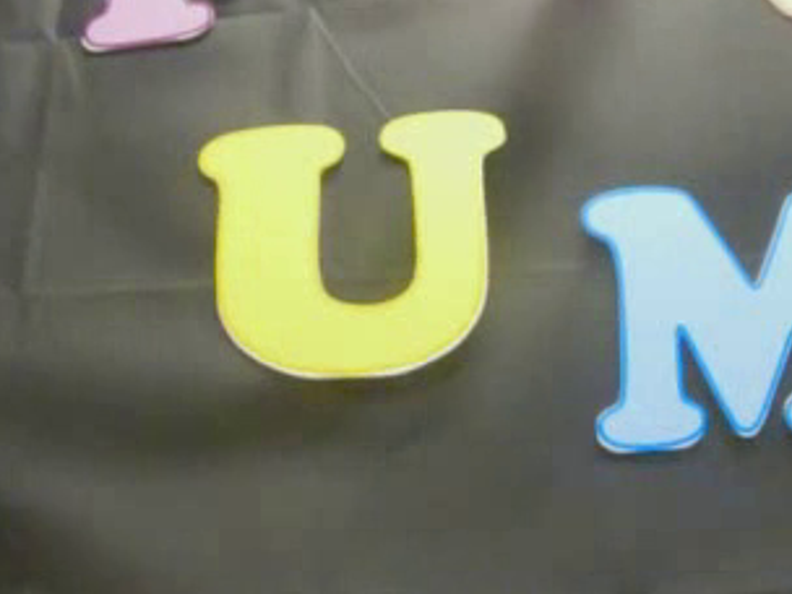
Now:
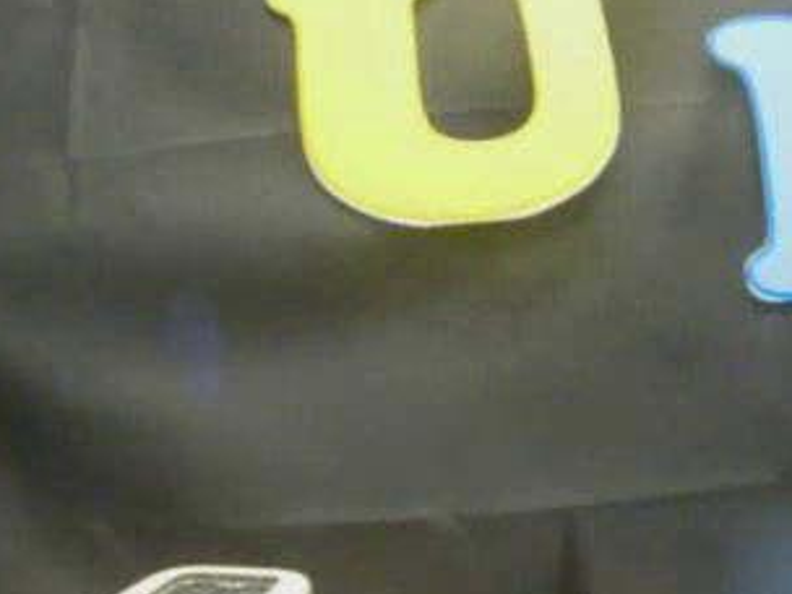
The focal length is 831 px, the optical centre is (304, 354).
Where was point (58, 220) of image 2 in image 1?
[9, 344]
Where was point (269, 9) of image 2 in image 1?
[200, 172]
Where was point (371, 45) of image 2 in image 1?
[281, 213]
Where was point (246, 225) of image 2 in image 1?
[166, 362]
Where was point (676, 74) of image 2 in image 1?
[553, 242]
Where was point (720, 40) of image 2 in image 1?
[594, 212]
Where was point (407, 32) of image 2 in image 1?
[313, 202]
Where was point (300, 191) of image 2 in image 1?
[213, 338]
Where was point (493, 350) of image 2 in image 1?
[363, 481]
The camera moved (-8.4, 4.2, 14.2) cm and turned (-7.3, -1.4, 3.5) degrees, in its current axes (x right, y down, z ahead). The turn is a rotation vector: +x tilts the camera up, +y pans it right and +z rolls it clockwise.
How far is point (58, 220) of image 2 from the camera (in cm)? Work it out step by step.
In image 1: (9, 344)
Lens distortion: too large to triangulate
Estimated depth ≈ 82.9 cm
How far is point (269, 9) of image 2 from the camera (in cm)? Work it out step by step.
In image 1: (200, 172)
Lens distortion: too large to triangulate
Estimated depth ≈ 82.4 cm
